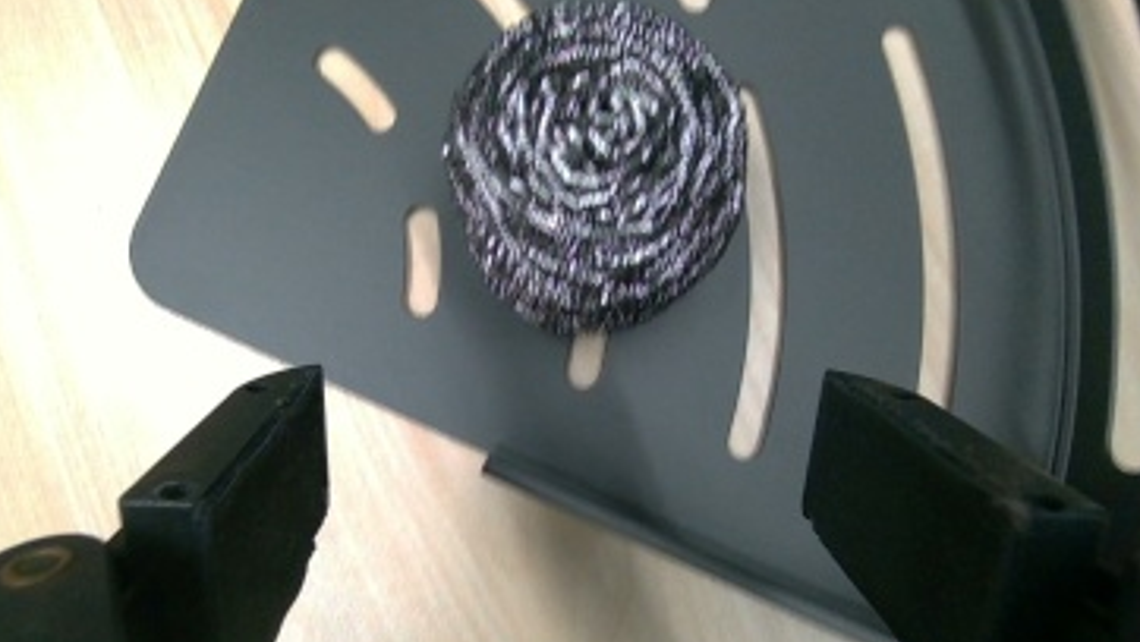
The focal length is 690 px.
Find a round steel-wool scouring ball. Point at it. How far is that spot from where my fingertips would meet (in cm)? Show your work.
Where the fingertips would meet: pixel (553, 408), depth ≈ 11.2 cm
Round steel-wool scouring ball: pixel (596, 143), depth ≈ 12.2 cm
Forward = object depth - fingertip depth = 12.2 - 11.2 = 1.0 cm
Right of the fingertips ≈ 0.9 cm
Down from the fingertips ≈ -4.7 cm
Straight-line distance = sqrt(forward^2 + right^2 + down^2) = sqrt(1.0^2 + 0.9^2 + (-4.7)^2) = 4.9 cm
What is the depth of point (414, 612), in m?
0.16
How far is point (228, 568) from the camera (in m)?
0.07
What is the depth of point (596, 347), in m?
0.16
